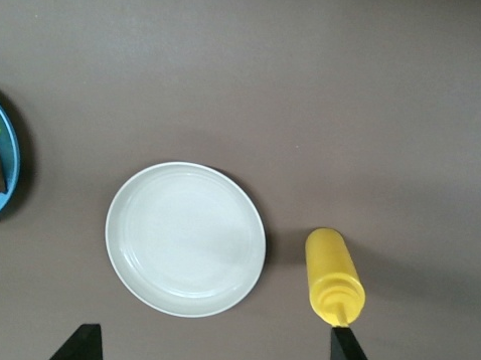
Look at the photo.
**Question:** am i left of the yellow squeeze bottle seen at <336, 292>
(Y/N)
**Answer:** Y

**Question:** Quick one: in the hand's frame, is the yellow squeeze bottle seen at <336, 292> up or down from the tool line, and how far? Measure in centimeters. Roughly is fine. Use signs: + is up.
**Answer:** -4

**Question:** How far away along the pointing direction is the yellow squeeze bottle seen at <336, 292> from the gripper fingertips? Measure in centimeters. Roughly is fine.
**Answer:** 16

